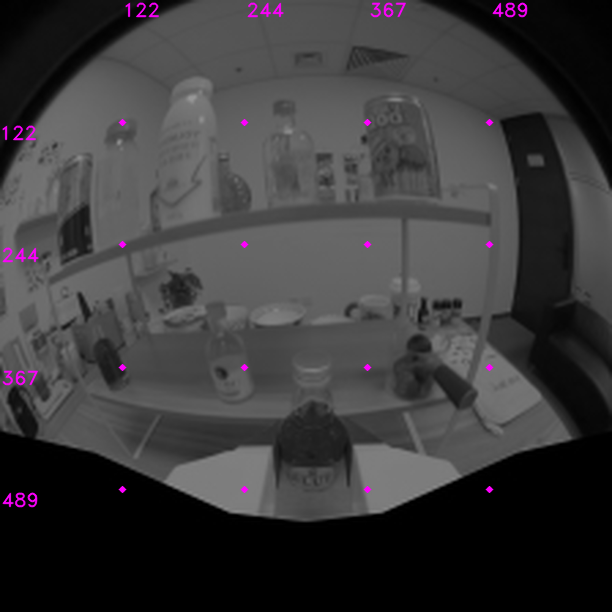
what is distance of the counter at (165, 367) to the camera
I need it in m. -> About 0.280 m
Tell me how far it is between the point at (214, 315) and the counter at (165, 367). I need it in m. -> About 0.162 m
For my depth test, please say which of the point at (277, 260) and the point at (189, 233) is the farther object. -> The point at (277, 260)
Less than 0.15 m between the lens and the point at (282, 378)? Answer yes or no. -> No
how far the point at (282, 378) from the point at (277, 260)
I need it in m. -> About 1.836 m
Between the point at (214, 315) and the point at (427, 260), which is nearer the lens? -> The point at (214, 315)
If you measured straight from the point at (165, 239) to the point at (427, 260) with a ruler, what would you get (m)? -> About 2.239 m
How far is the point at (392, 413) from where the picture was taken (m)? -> About 0.196 m
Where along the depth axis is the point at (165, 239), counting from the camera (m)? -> About 0.143 m
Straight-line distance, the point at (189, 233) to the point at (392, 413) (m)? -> About 0.223 m
